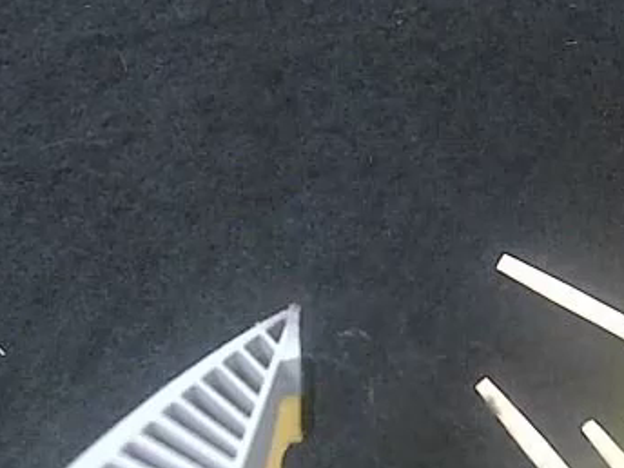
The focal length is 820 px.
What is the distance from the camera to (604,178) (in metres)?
0.218

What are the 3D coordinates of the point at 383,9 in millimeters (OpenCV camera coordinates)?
(20, -62, 226)

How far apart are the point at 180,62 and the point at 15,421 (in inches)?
3.71

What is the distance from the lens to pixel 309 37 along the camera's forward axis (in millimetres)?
222

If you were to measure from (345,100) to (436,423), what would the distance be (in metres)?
0.086

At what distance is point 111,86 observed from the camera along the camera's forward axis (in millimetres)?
213

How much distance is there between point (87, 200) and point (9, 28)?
0.050 meters

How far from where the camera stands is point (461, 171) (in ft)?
0.703

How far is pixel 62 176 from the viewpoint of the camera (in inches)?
8.07

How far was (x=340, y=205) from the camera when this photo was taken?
0.208 metres

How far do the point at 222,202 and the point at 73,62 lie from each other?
52 mm

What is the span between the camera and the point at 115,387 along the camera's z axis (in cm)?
19.2

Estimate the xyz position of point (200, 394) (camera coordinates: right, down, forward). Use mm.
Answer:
(-14, 21, 109)

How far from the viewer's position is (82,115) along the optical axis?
210 millimetres

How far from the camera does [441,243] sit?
0.208 m

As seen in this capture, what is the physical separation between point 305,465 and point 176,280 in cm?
5.2

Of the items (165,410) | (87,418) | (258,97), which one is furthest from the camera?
(258,97)

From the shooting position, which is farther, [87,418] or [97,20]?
[97,20]

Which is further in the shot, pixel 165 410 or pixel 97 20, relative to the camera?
pixel 97 20

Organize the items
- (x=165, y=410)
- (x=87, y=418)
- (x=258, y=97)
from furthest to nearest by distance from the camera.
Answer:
(x=258, y=97) > (x=87, y=418) > (x=165, y=410)

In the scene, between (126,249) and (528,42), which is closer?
(126,249)

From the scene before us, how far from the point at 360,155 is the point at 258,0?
5.1 cm

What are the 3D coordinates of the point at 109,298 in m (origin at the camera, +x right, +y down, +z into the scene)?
(-0.046, 0.015, 0.197)
